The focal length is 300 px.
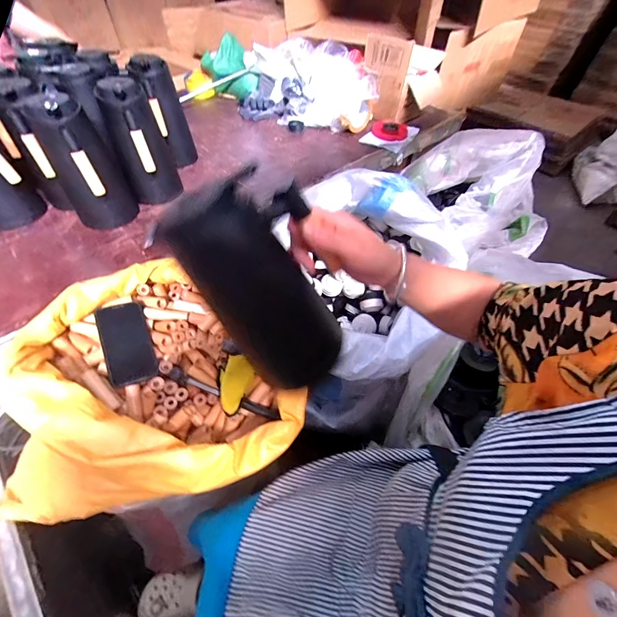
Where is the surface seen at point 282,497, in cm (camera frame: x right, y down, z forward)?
(-4.1, 29.7, 46.6)

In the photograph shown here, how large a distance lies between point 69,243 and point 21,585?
2.063 feet

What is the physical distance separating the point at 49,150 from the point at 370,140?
0.87 metres

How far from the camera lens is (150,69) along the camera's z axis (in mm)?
730

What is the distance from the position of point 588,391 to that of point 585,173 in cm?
219.0

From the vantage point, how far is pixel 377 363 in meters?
0.64

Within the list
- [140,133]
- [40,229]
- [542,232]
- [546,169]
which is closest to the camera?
[140,133]

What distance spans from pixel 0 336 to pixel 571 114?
247.1 centimetres

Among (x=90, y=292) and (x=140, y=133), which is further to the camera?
(x=140, y=133)

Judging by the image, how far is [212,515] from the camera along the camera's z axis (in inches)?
21.84

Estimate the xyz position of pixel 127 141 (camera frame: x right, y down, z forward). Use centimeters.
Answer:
(-39.8, -36.8, 65.2)

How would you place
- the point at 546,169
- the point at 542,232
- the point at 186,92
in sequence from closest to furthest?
the point at 542,232, the point at 186,92, the point at 546,169

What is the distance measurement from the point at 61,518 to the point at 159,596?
37.8cm

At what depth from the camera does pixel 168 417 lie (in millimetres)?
524

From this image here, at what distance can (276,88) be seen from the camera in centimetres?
119.4

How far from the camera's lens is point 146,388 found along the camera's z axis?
54.1 centimetres

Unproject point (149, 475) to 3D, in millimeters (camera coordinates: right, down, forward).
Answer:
(-220, 230, 409)

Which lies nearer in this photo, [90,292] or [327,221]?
[327,221]

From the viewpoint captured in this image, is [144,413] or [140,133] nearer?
[144,413]

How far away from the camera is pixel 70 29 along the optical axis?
1.86 metres

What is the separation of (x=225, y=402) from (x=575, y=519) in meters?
0.45

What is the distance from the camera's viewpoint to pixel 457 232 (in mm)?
1023

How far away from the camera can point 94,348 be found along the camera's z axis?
1.759 ft
